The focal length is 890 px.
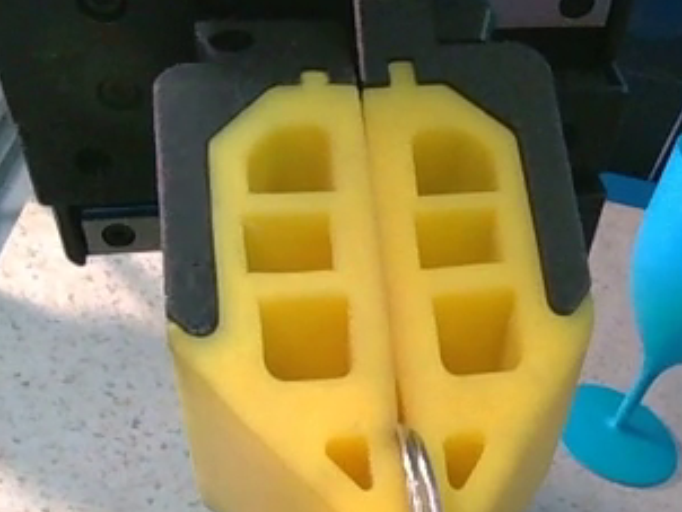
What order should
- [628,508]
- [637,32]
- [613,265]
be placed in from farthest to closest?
[637,32] > [613,265] > [628,508]

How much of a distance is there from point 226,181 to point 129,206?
51mm

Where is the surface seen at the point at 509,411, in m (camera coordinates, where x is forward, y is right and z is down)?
(0.100, 0.019, 0.018)

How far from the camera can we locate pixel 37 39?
128 mm

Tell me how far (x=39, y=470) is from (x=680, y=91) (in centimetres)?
60.0

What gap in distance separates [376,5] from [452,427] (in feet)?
0.202

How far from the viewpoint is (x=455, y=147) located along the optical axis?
11.8 centimetres

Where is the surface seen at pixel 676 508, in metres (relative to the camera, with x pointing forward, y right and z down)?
(0.437, 0.172, 0.130)

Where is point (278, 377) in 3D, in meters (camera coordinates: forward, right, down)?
(0.108, -0.007, 0.015)

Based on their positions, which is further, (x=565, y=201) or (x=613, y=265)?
(x=613, y=265)

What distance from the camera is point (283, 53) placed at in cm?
12.4

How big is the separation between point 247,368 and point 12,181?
19.28 inches

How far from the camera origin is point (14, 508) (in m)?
0.353

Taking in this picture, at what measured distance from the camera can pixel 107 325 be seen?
0.451 metres

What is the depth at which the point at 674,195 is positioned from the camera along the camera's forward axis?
37.8 cm

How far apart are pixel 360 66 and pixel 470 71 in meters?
0.015

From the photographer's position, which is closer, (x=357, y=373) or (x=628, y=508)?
(x=357, y=373)

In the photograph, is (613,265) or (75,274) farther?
(613,265)

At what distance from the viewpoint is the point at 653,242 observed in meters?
0.393

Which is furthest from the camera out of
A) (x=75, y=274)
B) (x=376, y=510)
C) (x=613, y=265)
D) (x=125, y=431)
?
(x=613, y=265)

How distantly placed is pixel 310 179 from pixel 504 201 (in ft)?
0.084

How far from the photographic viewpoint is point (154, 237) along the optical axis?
0.161m

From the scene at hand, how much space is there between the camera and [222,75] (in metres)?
0.119
